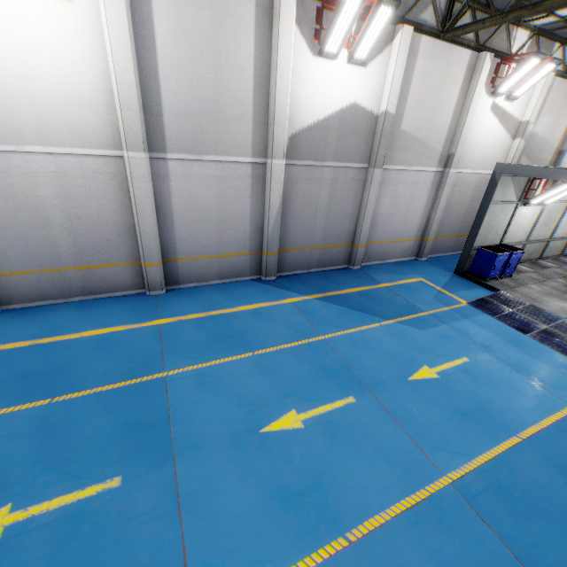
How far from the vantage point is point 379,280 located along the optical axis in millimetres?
11289

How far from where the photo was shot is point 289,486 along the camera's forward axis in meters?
4.34

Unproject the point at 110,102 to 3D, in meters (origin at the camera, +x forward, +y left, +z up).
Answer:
(6.71, 4.10, 4.29)

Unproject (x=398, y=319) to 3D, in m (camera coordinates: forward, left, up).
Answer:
(8.82, -3.57, -1.12)

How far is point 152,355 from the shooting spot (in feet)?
21.7

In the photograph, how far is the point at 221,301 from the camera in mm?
8945

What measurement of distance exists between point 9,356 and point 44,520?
410cm

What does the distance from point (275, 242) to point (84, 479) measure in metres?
7.68

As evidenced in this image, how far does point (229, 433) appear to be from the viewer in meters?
5.03

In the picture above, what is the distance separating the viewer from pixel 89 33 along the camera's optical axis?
20.0 feet

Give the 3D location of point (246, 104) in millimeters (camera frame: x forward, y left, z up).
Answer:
(7906, 1025, 4978)

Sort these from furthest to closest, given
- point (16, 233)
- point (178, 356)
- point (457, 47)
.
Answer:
point (457, 47), point (16, 233), point (178, 356)

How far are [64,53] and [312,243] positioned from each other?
8266 mm

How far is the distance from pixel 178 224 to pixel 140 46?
13.8 ft

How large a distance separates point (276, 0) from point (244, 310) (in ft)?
26.4

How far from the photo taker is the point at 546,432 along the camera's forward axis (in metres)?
5.55

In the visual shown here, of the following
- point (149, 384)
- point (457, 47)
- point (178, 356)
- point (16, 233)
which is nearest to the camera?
point (149, 384)

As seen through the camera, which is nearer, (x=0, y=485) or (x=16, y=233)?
(x=0, y=485)

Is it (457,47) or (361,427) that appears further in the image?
(457,47)

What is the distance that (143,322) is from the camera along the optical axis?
25.3ft

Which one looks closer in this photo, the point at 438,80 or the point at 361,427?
the point at 361,427

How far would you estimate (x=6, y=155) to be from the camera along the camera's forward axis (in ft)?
21.0

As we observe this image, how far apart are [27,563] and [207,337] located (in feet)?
14.9
